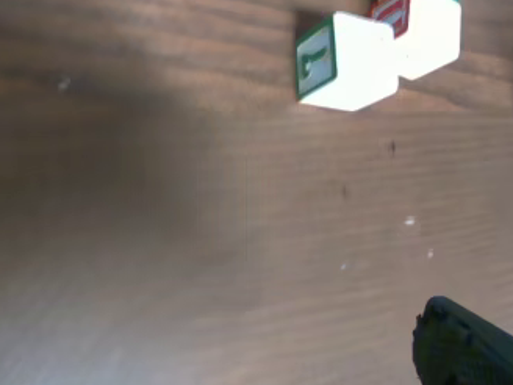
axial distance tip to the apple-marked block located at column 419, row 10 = 159 millimeters
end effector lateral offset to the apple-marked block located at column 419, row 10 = right 99 millimeters
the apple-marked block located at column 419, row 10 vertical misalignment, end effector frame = up 26 millimeters
